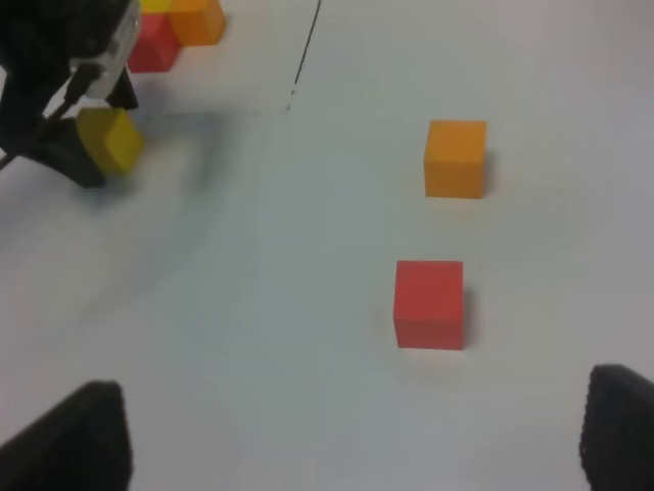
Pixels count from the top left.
If the goal is to get the yellow block at (112,142) farther from the photo's vertical midline, should I tap its right or left side? Return JSON.
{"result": "right"}
In a horizontally flipped copy of this photo, which side of the red block at (427,312) would the yellow block at (112,142) be on: right or left? Return JSON.
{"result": "right"}
Using clock directions with 12 straight ahead, is the orange cube at (455,153) nearer 9 o'clock or 3 o'clock for someone behind the camera facing the same way? Return JSON.
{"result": "3 o'clock"}
